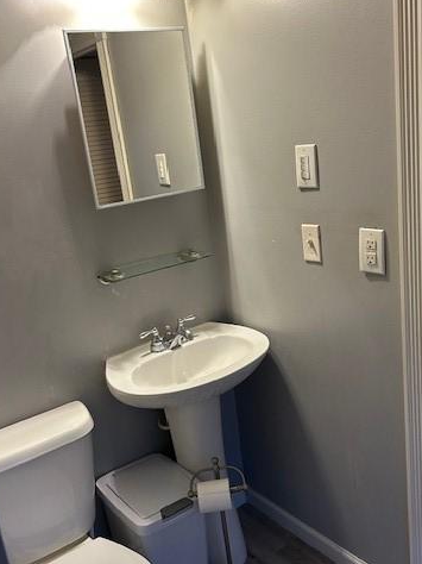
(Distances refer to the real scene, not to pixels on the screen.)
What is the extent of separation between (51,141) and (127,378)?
0.77 m

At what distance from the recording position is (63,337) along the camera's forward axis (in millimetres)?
1834

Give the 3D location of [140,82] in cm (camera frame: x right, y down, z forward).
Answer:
(-23, -66, 189)

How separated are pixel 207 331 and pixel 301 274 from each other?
18.1 inches

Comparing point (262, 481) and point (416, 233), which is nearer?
point (416, 233)

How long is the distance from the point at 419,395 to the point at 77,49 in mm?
1403

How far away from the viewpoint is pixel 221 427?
6.73ft

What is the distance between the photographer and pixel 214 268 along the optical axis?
215 cm

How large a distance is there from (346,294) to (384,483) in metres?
0.59

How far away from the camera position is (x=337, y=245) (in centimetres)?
163

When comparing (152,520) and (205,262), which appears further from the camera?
(205,262)

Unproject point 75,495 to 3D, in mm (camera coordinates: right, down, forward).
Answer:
(-411, 647, 1697)

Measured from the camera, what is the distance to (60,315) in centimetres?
182

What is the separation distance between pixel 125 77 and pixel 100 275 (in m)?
0.64

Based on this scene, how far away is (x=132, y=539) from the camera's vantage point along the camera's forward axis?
178 centimetres

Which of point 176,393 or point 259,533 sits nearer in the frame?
point 176,393

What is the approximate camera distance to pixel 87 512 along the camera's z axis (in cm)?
174

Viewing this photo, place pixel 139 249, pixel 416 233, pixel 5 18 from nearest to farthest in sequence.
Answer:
pixel 416 233 → pixel 5 18 → pixel 139 249

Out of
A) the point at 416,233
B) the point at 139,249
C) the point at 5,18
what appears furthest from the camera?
the point at 139,249

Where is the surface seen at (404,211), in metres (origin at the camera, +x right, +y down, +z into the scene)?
(0.48, -0.17, 1.39)

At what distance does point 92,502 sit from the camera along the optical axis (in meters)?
1.77

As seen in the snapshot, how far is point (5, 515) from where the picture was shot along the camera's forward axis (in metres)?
1.58

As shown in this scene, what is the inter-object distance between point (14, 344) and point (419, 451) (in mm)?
1228
